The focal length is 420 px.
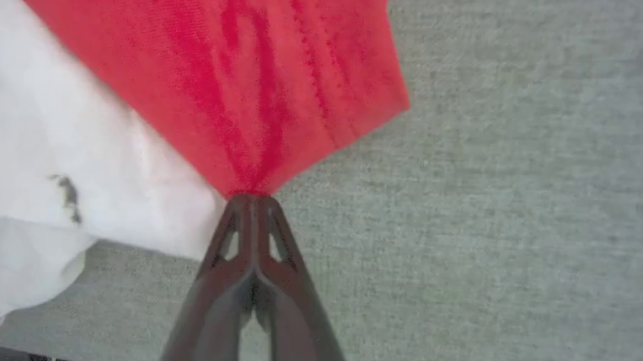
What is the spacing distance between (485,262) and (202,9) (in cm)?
8.7

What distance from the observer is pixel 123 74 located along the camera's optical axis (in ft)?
0.286

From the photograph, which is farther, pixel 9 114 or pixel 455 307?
pixel 455 307

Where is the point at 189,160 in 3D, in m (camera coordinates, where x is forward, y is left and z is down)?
(0.096, 0.031, -0.005)

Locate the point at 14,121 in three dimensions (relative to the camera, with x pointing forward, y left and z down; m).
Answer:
(0.080, 0.067, -0.013)

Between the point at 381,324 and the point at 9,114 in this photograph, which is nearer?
the point at 9,114

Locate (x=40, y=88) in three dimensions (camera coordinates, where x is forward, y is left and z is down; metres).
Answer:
(0.078, 0.059, -0.020)

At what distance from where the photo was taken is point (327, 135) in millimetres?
97

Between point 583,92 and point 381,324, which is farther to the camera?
point 381,324

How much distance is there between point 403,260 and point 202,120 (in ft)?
0.195

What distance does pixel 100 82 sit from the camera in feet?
0.283

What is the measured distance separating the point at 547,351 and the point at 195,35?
0.370 feet

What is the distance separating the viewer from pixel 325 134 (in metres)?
0.097

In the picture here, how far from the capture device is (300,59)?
0.091 meters

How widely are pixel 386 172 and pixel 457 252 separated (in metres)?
0.026

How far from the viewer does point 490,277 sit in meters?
0.107

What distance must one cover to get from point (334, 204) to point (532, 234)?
0.043 meters

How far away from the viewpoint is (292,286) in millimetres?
76

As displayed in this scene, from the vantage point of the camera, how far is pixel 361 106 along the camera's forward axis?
0.316 ft

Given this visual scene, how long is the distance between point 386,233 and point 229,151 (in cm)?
4.3

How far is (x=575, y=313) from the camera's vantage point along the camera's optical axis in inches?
4.24
